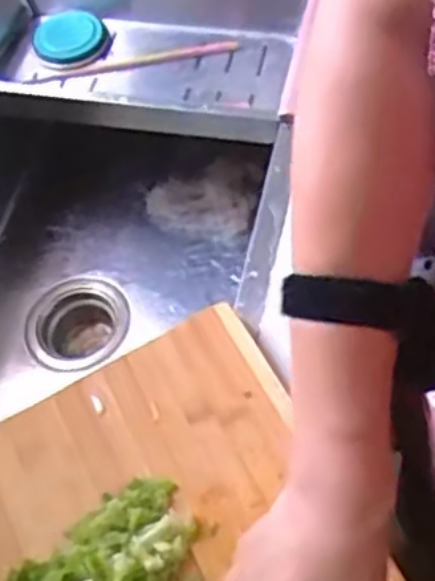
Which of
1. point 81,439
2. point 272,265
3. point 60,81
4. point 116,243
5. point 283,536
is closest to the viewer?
point 283,536

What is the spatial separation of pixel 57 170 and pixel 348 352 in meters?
0.664

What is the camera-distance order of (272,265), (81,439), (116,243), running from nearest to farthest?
(81,439)
(272,265)
(116,243)

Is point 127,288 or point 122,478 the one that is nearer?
point 122,478

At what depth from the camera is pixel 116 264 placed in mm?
931

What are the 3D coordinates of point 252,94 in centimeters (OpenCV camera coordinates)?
(3.7, -20.7, 84.6)

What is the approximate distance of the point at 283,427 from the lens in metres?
0.563

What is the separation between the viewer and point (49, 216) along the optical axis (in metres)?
0.977

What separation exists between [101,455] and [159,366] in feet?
0.241

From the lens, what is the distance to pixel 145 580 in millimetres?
501

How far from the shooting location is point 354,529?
0.390 meters

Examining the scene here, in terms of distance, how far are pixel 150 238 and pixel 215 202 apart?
0.283 feet

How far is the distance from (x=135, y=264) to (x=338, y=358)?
569 millimetres

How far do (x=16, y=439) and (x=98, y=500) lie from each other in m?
0.074

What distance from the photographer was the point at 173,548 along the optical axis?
0.523 m

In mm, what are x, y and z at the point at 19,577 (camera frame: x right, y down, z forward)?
(-121, 177, 530)

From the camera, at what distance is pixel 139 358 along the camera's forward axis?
23.69 inches

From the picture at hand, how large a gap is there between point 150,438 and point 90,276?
1.303 ft

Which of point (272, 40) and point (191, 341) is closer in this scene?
point (191, 341)

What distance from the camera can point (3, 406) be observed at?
0.877 metres

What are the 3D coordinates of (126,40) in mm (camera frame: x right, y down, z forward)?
(-99, -276, 889)

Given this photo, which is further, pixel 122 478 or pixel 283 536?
pixel 122 478

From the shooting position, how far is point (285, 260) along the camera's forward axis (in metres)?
0.648
